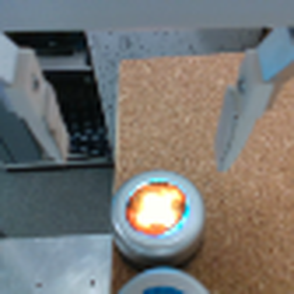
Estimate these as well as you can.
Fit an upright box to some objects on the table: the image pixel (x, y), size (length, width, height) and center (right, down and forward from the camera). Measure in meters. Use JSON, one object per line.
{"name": "round silver container", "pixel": [169, 250], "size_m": [0.065, 0.062, 0.040], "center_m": [0.009, 0.055, 0.267]}

